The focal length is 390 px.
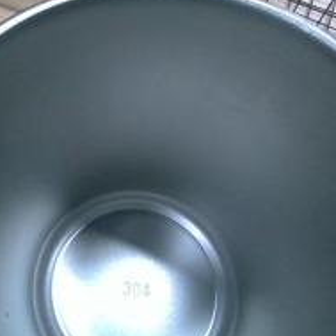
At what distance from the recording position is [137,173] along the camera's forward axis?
123 millimetres

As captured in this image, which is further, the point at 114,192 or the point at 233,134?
the point at 114,192

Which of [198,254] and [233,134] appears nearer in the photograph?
[233,134]

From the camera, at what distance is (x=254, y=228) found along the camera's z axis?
11.2 centimetres

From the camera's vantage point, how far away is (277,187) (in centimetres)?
10.2

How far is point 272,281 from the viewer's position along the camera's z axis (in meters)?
0.106

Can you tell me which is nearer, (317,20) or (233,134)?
(233,134)

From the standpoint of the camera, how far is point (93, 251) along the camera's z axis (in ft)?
0.417

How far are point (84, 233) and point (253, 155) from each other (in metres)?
0.062

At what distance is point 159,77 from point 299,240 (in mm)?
53

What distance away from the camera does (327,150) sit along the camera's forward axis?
90 millimetres

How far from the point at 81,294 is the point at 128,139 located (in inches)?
2.03

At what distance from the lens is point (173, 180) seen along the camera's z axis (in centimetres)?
12.4

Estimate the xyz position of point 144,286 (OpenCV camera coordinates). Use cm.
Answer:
(-0.8, 3.8, 12.4)

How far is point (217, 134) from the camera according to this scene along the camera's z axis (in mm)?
104

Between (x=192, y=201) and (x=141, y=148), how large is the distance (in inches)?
1.06

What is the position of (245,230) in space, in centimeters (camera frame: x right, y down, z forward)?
(2.2, 1.8, 11.5)
